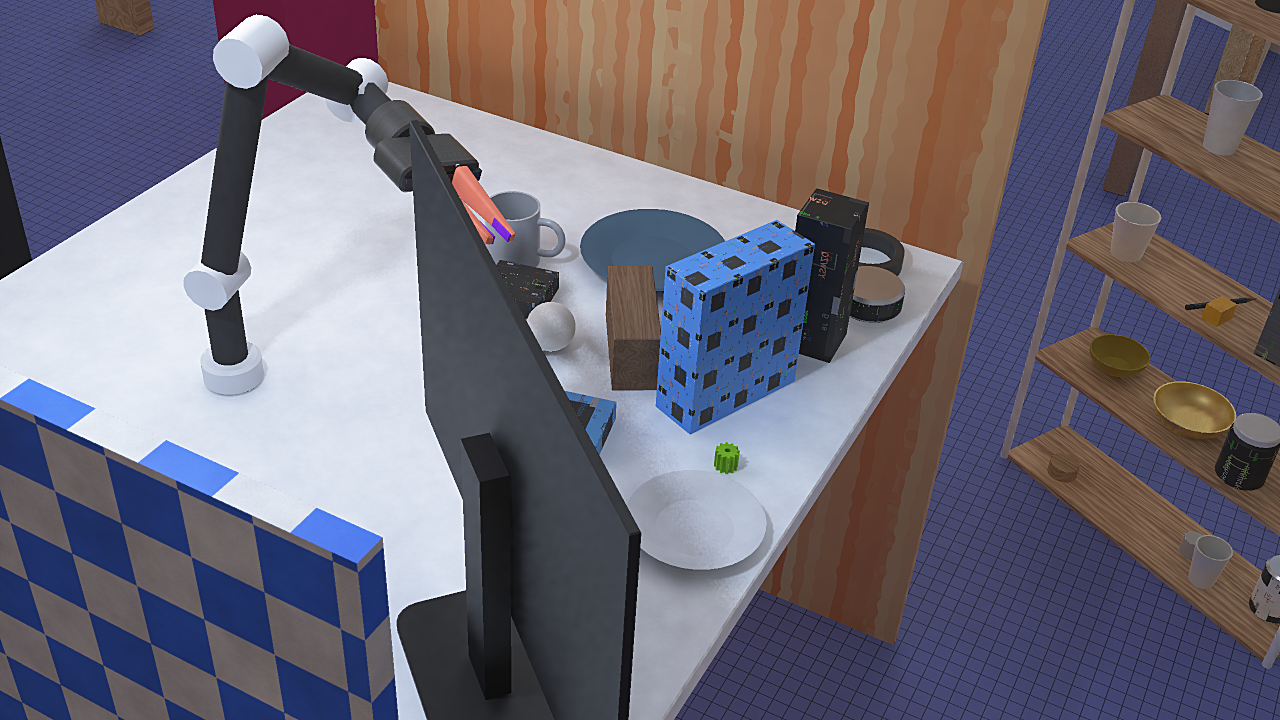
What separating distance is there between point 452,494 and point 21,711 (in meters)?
0.612

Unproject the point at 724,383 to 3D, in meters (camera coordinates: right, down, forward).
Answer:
(0.095, 0.027, 1.607)

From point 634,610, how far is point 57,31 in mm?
3960

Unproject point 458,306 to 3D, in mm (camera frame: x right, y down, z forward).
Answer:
(-154, -45, 1207)

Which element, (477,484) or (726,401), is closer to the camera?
(477,484)

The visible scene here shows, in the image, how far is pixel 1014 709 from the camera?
2431 millimetres

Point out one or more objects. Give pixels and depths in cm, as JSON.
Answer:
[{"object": "box", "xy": [732, 324], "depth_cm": 155.8}, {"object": "bulb", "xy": [552, 325], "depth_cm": 168.7}]

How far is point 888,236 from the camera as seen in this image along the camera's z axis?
1.923 meters

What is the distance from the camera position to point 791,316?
1.625m

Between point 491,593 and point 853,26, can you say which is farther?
point 853,26

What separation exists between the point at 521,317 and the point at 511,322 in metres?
0.012

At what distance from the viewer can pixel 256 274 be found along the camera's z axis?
182.3cm

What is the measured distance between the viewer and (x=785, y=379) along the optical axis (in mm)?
1686

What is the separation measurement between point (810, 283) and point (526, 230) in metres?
0.380

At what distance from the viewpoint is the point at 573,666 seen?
3.490 feet

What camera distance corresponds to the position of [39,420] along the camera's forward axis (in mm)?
735

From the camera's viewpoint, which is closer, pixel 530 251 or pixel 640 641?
pixel 640 641

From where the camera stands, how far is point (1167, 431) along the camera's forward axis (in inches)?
102.99
